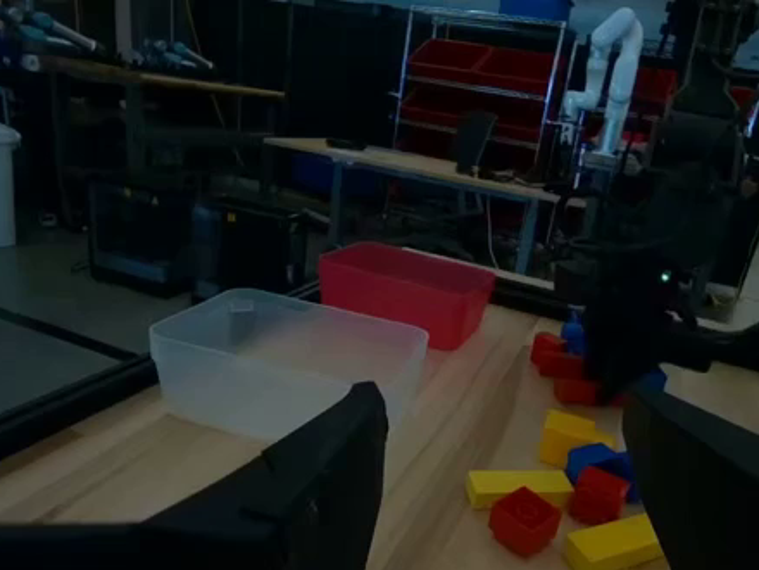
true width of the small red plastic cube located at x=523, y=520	4 cm
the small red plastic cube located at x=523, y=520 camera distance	34 cm
